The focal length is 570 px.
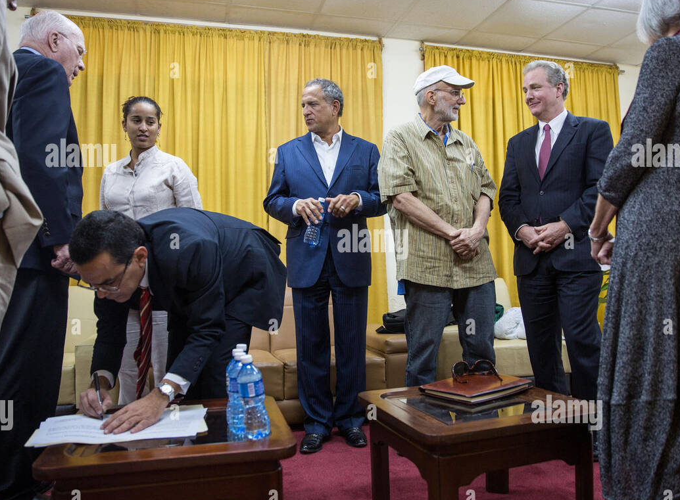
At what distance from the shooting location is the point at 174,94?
4.05 metres

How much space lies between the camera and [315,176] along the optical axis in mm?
2599

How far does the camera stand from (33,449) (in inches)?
63.5

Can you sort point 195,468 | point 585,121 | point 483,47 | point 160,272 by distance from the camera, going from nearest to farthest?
point 195,468 < point 160,272 < point 585,121 < point 483,47

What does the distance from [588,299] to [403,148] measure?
0.93m

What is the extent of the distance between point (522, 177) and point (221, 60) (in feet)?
8.59

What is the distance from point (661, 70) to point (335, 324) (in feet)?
5.47

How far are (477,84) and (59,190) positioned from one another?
12.3 ft

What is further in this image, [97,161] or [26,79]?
[97,161]

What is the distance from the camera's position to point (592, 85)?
4.90 meters

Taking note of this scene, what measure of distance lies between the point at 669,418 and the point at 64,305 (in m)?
1.60

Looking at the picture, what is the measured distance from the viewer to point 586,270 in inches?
80.0

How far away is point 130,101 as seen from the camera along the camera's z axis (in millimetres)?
2536

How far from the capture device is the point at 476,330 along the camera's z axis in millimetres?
2201

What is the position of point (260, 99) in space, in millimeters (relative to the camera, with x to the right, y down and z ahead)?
(-570, -1082, 4170)

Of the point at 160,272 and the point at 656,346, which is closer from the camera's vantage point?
the point at 656,346

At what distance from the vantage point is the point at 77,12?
402 centimetres

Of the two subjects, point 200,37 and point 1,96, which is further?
point 200,37

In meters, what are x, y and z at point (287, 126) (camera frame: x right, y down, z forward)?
(-0.37, -0.89, 4.17)

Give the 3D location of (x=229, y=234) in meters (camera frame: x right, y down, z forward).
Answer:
(-0.34, -0.05, 1.78)

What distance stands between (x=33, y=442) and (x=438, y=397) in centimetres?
94

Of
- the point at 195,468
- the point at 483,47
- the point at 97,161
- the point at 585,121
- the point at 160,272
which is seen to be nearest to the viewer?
the point at 195,468

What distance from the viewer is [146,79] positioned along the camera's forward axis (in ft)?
13.2
